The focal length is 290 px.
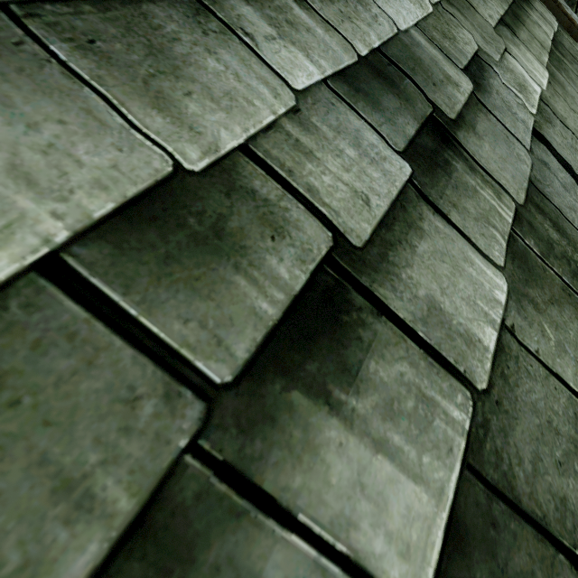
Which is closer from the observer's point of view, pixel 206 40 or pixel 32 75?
pixel 32 75

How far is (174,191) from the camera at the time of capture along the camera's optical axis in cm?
88

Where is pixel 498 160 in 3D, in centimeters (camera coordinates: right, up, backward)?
(141, 87, -194)

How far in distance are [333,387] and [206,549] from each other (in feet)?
1.58

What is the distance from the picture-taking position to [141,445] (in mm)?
630

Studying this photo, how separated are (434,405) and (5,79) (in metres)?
1.63

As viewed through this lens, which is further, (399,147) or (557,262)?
(557,262)

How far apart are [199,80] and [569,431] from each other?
6.96 feet

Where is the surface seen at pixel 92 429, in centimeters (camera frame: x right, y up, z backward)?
(-41, -30, -61)

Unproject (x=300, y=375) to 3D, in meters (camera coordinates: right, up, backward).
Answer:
(0.03, -0.25, -0.85)

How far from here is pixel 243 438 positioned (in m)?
0.73

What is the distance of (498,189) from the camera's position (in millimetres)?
1795

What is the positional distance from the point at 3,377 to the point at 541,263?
239 centimetres

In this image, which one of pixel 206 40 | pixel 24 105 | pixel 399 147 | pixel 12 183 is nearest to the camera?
pixel 12 183

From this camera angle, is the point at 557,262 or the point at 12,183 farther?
the point at 557,262

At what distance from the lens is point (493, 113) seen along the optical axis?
7.25 feet

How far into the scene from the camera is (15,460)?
55 centimetres

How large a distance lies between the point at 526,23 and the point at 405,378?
5494 mm

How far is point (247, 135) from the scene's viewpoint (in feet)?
3.54

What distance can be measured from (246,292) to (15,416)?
1.83 ft

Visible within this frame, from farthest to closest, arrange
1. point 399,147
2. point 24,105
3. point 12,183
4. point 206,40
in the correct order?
1. point 399,147
2. point 206,40
3. point 24,105
4. point 12,183

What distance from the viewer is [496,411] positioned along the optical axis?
1.14m

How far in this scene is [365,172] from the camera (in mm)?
1290
